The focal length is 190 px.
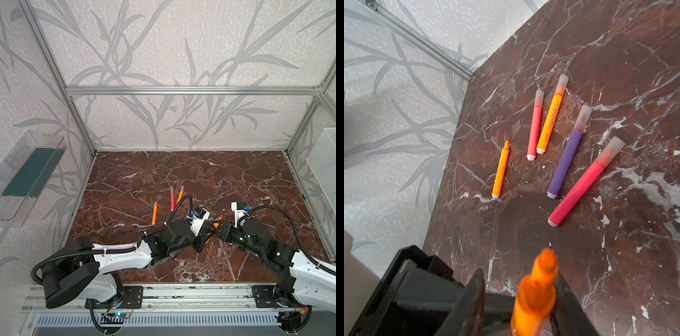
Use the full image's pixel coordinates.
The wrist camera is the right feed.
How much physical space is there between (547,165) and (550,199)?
5.3 centimetres

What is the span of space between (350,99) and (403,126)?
15.4 centimetres

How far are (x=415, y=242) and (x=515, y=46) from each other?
69.0 centimetres

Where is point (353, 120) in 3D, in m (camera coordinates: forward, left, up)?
(0.592, 0.491, 0.139)

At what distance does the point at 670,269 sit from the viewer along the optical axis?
16.2cm

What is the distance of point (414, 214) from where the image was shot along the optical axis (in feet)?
2.230

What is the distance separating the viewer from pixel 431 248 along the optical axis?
0.571 metres

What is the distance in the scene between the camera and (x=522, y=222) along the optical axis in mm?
316

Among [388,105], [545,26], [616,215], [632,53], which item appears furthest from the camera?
[388,105]

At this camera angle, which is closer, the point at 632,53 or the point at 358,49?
the point at 632,53

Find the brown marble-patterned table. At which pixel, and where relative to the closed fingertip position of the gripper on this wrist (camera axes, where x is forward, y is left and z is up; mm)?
(659,73), offset (124, -171, 154)

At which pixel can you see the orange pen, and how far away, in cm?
(534, 290), 6.7 cm

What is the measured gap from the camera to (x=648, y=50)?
0.236 metres

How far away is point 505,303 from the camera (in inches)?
3.94

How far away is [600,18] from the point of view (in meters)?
0.316

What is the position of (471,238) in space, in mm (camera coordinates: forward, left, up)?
(418, 89, -145)

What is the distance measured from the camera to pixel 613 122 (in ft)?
0.796

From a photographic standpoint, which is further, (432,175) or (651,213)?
(432,175)

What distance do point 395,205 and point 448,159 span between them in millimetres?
225
